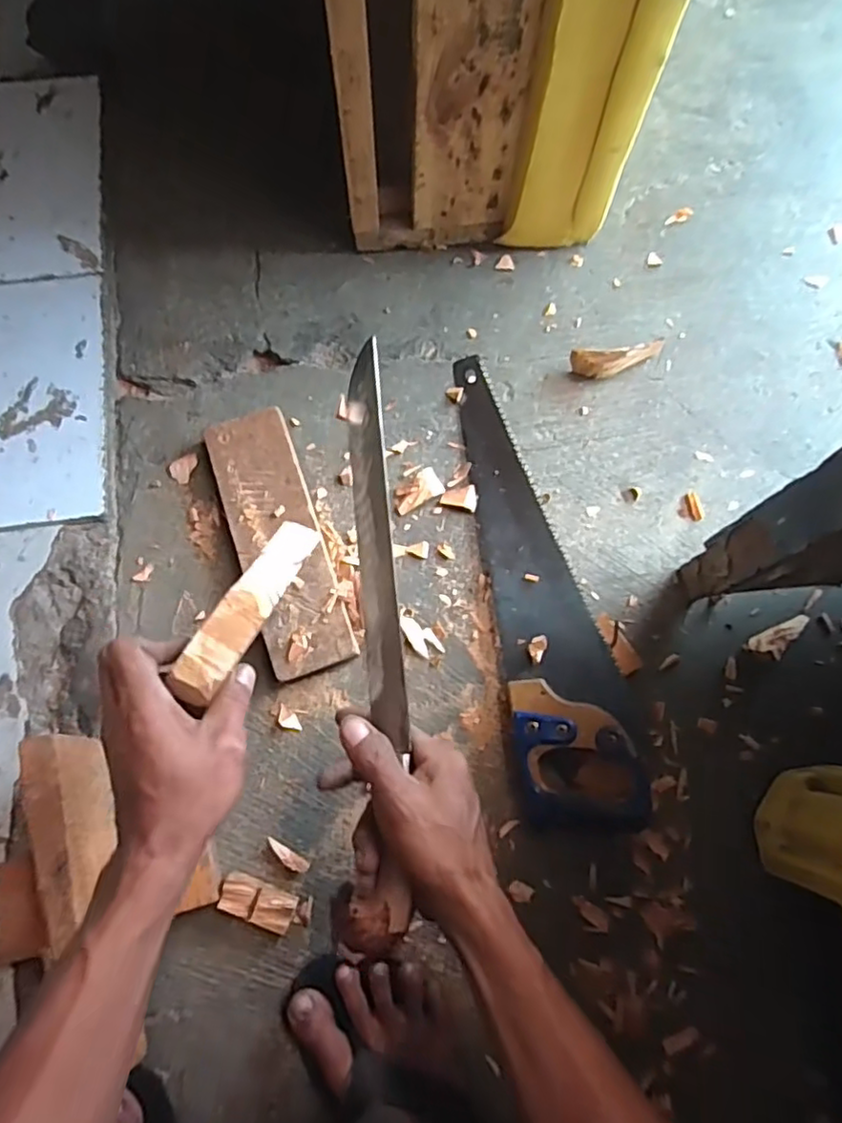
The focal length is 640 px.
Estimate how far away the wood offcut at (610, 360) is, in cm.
70.3
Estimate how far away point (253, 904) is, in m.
0.56
